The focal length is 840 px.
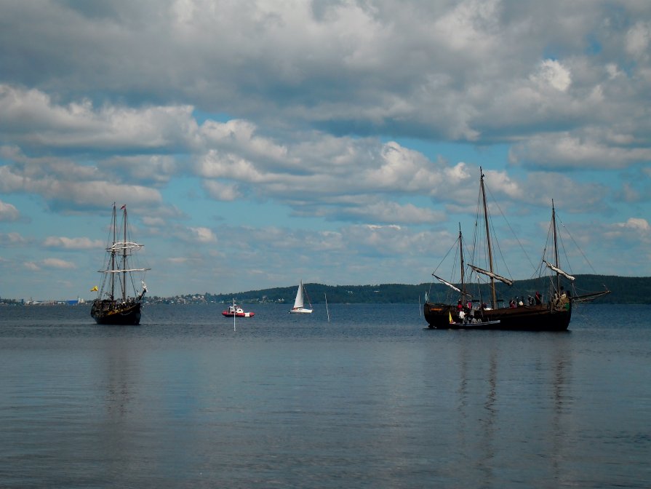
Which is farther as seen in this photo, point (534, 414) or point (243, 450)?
point (534, 414)

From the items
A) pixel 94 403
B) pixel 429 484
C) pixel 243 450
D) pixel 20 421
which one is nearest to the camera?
pixel 429 484

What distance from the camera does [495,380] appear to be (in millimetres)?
53906

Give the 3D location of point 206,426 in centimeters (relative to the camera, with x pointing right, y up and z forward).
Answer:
(-497, -761, 3506)

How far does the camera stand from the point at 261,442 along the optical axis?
103 feet

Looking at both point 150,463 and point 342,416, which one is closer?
point 150,463

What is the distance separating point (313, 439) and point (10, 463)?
35.7 ft

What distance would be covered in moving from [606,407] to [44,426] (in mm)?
26009

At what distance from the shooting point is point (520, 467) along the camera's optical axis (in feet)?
89.7

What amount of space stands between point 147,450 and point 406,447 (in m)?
9.34

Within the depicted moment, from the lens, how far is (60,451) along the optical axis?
29297 mm

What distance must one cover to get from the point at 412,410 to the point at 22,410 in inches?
716

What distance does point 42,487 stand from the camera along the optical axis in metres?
24.3

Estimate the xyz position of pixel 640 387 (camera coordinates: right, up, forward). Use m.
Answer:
(18.82, -8.54, 49.97)

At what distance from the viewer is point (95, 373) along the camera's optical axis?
6000 centimetres

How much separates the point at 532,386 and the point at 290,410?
18.1 metres

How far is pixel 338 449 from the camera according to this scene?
30141mm

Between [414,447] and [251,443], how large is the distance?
19.9ft

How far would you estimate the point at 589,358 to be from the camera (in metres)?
75.6

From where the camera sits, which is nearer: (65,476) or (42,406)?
(65,476)

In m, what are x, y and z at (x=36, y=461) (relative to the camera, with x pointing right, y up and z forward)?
(-9.52, -7.16, 27.56)

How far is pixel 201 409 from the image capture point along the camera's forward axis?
40188 mm

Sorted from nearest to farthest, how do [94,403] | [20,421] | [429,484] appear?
[429,484] < [20,421] < [94,403]
